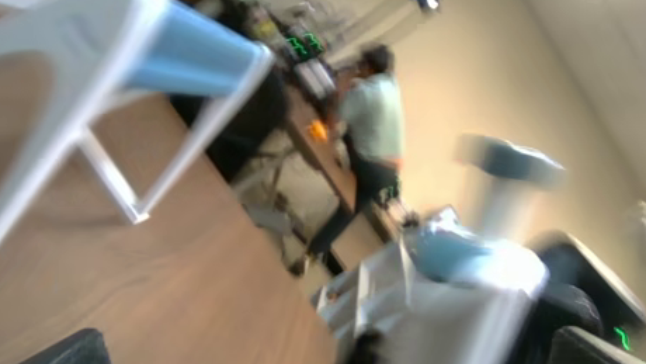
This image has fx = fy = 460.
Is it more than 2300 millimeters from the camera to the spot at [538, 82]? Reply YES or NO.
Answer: YES
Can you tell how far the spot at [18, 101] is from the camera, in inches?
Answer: Looks like 21.4 inches.
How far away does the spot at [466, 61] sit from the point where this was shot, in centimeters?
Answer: Approximately 314.0 centimeters.
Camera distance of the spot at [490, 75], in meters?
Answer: Roughly 3.171 meters from the viewpoint.
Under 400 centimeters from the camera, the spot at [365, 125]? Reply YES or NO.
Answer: YES
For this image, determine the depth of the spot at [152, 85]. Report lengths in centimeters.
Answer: Maybe 37.4 centimeters.
